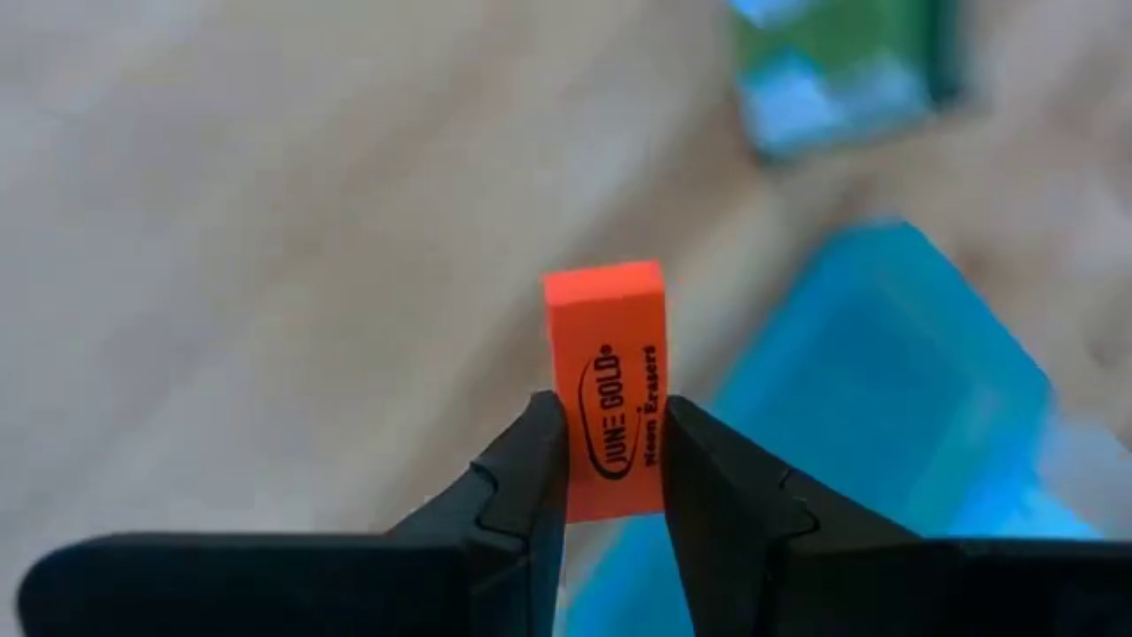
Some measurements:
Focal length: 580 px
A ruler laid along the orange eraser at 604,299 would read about 4cm.
